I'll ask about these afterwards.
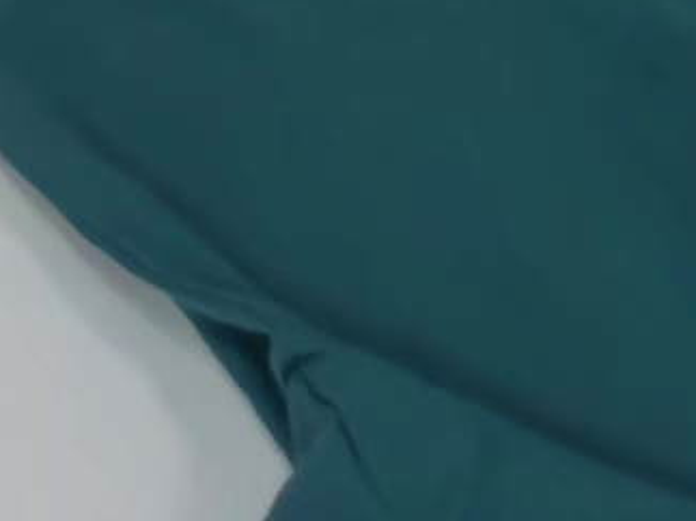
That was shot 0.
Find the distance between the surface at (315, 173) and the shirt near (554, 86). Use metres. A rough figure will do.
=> 0.06 metres
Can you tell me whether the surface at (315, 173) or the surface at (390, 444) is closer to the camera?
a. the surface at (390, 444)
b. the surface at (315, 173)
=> a.
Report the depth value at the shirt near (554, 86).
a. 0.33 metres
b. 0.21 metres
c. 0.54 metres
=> a.
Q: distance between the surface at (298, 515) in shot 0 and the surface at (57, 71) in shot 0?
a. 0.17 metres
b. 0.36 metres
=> a.
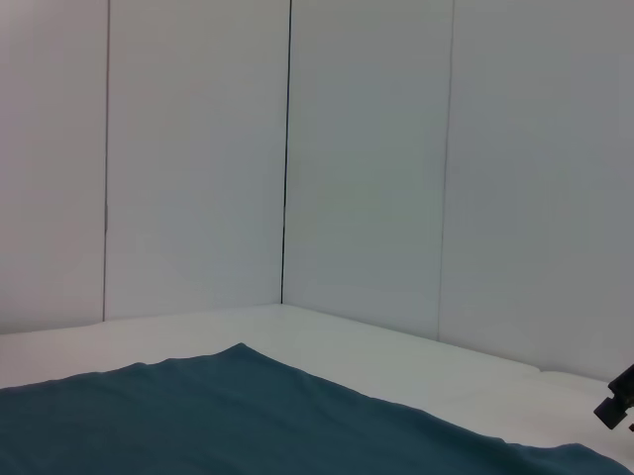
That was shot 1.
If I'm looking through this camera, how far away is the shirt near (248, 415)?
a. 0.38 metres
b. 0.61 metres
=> b.
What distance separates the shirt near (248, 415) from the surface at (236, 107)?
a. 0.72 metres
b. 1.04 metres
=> a.
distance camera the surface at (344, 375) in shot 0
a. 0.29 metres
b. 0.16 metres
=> a.
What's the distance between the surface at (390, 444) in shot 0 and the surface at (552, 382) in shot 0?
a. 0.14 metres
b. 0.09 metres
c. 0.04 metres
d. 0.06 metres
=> c.
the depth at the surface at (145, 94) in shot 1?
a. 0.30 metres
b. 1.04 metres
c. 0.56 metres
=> b.
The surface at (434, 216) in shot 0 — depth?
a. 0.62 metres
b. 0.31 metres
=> b.
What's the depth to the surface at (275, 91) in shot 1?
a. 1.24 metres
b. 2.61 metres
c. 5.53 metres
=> a.
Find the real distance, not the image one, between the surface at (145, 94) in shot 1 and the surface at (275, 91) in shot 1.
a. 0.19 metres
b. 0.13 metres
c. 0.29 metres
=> c.
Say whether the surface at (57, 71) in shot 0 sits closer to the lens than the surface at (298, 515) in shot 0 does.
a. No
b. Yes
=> a.
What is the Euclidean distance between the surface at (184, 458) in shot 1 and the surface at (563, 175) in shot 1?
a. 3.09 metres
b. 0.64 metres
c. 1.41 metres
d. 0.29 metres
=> b.
